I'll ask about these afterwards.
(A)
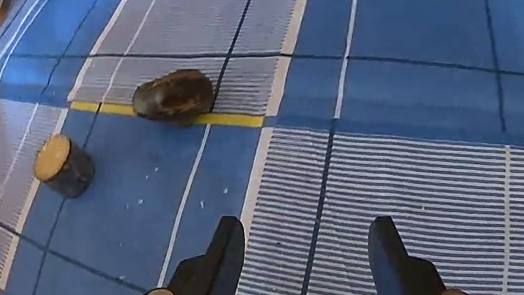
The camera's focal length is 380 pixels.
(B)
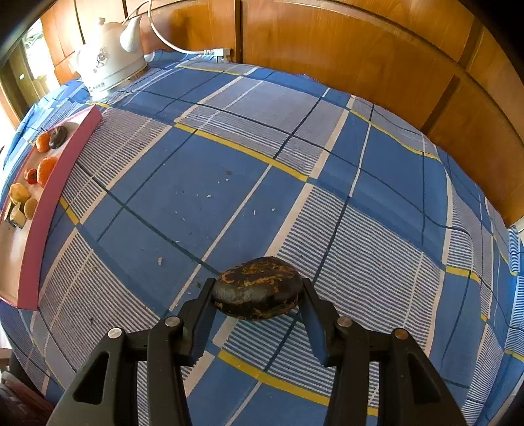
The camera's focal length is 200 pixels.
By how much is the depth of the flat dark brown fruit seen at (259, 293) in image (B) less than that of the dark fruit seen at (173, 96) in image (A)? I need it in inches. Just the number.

4.0

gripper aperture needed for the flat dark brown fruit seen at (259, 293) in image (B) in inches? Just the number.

1.9

